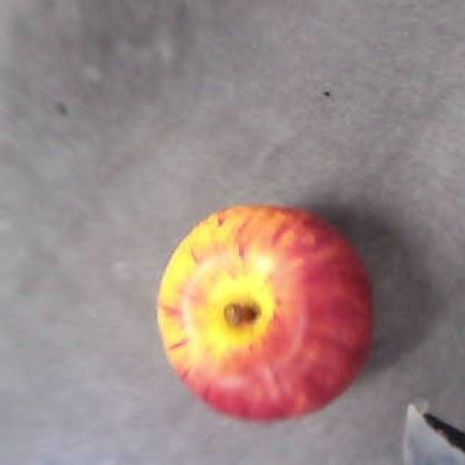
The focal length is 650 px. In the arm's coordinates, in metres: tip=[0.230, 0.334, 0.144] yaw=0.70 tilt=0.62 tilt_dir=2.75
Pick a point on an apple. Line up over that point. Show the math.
Apple: at (265, 310)
Where the gripper would land: (262, 423)
Offset right in the image ~ 0.004 m
Offset up in the image ~ 0.034 m
Image right, in the arm's axes = (cos(yaw), sin(yaw)) = (cos(0.70), sin(0.70)) = (0.765, 0.644)
Image up, in the arm's axes = (-sin(yaw), cos(yaw)) = (-0.644, 0.765)
Move = offset right * image right + offset up * image up = 0.004 * (0.765, 0.644) + 0.034 * (-0.644, 0.765) = (-0.019, 0.029) m
New position = tip + move = (0.230, 0.334) + (-0.019, 0.029) = (0.211, 0.363) m
Length of the move = sqrt((-0.019)**2 + 0.029**2) = 0.035 m
Already lined up (within 0.02 m)? 0.035 >= 0.02, so no
